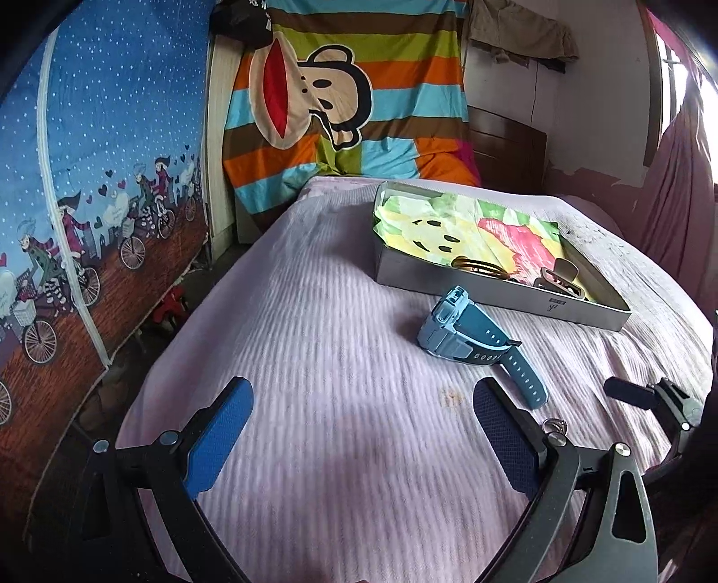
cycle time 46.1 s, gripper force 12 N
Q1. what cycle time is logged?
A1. The logged cycle time is 46.1 s.

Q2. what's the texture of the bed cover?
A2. fine ribbed lines

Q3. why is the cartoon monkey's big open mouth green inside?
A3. It isn't green, the inside of the mouth is red.

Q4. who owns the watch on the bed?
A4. Can't tell who owns it from a photo.

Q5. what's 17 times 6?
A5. 102

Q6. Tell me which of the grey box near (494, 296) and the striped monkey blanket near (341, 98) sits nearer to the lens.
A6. The grey box, by the look of it.

